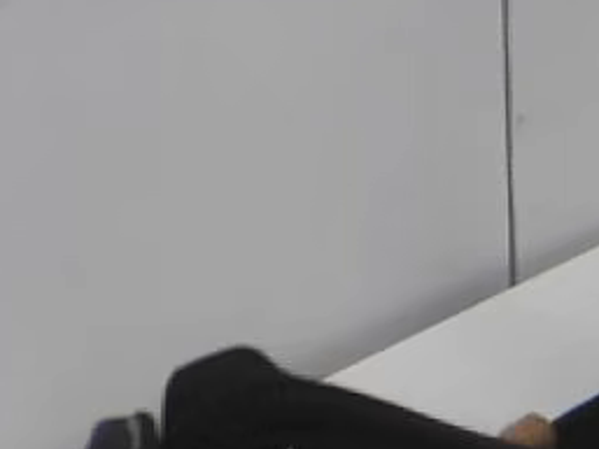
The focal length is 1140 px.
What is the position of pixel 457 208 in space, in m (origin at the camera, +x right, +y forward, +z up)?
(0.083, 0.625, 0.009)

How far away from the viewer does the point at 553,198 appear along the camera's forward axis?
0.668m

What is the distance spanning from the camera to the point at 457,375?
1.945 feet

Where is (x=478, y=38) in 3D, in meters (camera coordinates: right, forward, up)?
(0.089, 0.588, 0.093)

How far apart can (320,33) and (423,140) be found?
9.4cm

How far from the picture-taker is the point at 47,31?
0.447 metres

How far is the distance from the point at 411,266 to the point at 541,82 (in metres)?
0.119

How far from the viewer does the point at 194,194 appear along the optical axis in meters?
0.519

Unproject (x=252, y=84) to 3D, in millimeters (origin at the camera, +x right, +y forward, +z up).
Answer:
(-21, 516, 63)

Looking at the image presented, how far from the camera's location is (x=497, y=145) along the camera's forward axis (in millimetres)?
625

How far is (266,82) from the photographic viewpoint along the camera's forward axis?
0.520 metres

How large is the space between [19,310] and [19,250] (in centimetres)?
2.9

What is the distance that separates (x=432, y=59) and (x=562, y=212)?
15.4cm

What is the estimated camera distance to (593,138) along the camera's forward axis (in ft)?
2.194

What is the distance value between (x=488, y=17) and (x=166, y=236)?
0.199 metres

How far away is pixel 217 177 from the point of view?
523 mm

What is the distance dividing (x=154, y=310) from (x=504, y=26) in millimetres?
230

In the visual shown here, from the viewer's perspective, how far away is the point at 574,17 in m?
0.623
